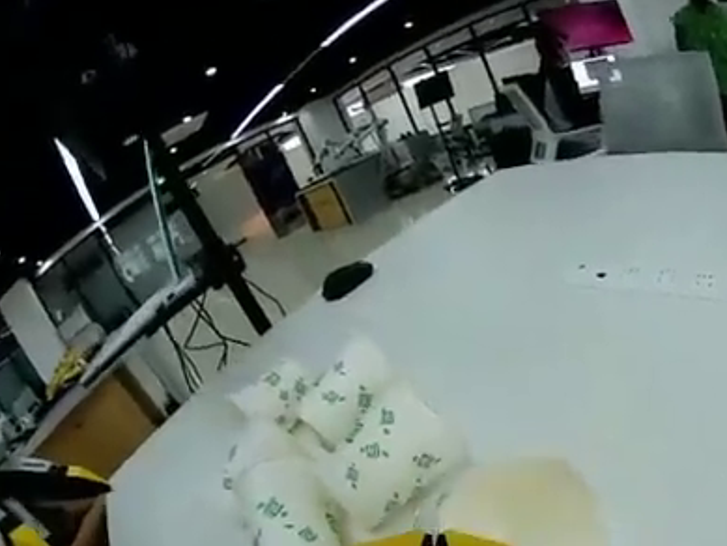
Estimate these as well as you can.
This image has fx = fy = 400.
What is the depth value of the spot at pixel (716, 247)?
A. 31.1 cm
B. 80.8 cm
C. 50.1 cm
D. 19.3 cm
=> A
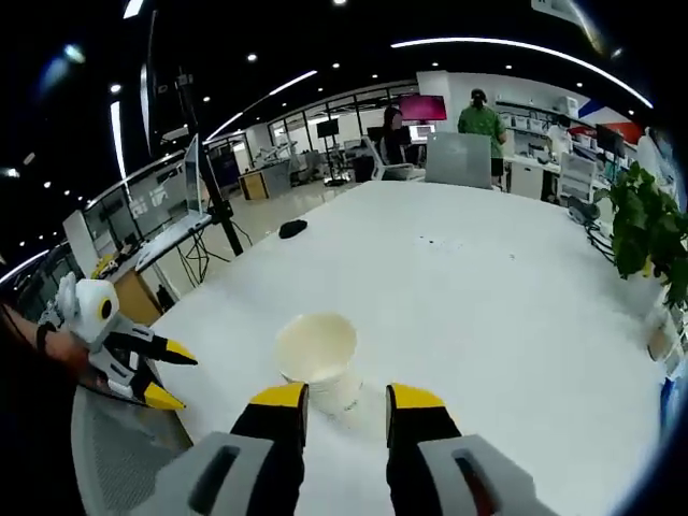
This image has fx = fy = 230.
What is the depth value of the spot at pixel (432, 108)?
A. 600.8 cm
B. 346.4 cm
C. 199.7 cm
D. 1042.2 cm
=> C
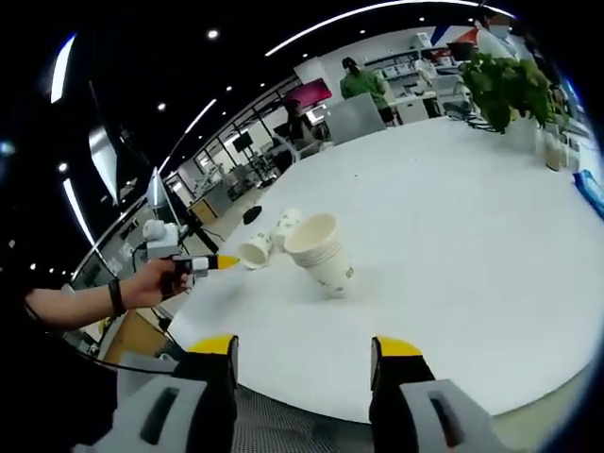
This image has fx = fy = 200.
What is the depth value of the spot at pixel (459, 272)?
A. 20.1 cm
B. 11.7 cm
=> A
